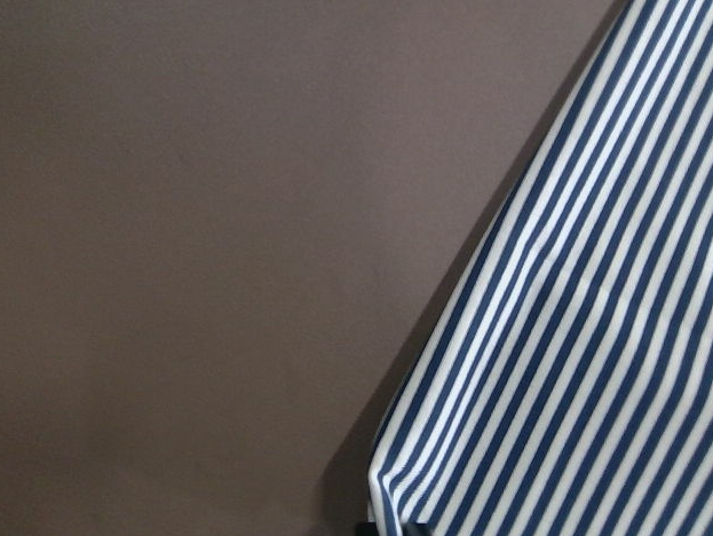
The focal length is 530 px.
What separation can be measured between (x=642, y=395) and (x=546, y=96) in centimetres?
9.6

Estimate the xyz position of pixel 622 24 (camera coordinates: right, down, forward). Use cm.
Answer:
(8.3, -7.6, 16.7)

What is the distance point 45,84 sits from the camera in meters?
0.168

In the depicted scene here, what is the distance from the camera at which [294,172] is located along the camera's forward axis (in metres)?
0.167

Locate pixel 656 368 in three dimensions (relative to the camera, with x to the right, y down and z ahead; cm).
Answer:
(8.9, 3.0, 15.8)

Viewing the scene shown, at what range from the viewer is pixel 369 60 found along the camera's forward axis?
0.169 m

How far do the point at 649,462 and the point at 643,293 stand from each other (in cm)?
5.0

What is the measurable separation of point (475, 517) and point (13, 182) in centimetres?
17.4

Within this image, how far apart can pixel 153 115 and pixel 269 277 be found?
63mm

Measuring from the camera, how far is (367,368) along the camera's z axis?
163 millimetres

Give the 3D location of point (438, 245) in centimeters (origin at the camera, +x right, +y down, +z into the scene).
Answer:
(2.6, -0.7, 16.5)

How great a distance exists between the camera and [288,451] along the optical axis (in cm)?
16.1

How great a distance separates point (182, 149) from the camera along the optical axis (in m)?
0.167

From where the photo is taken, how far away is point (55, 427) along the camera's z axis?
0.529 ft

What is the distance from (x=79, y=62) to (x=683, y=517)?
9.10 inches

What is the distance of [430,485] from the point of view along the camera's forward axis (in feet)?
0.510

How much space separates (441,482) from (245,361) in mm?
68

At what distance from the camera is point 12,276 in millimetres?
164
